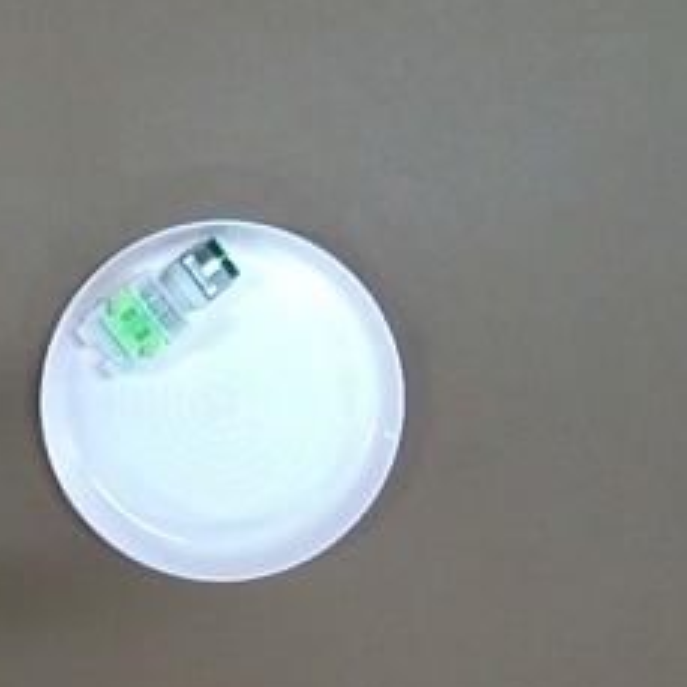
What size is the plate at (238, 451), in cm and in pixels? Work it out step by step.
Real span ≈ 18.6 cm
Edge pixels: (40, 400), (403, 400)
Span in the image = 403 − 40 = 363 px
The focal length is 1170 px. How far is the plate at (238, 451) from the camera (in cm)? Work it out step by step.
Distance from the camera = focal length × real span / span in the image = 1170 × 18.6 / 363 = 60.0 cm
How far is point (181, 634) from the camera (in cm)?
63.3
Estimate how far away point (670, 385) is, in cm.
60.3
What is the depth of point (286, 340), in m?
0.600
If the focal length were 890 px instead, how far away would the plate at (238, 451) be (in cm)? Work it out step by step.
Distance from the camera = focal length × real span / span in the image = 890 × 18.6 / 363 = 45.6 cm
